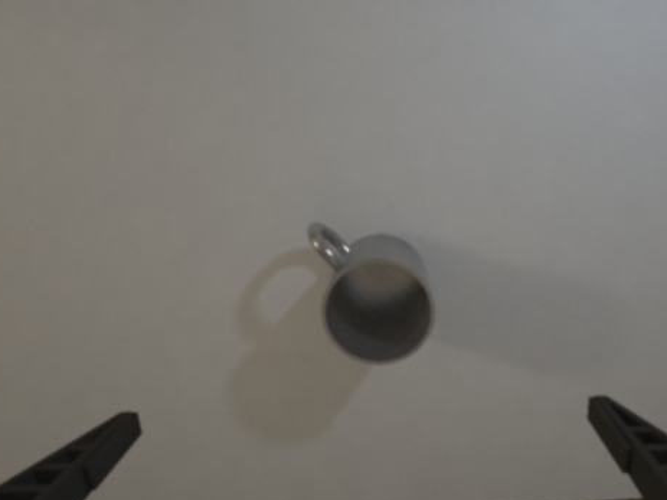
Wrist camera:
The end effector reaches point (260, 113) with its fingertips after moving 10.0 cm left, 7.2 cm up and 29.5 cm forward.
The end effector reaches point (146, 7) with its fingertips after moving 17.9 cm left, 14.7 cm up and 29.4 cm forward.
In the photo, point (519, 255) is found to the right of the gripper.
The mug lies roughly 30.2 cm from the fingertips.
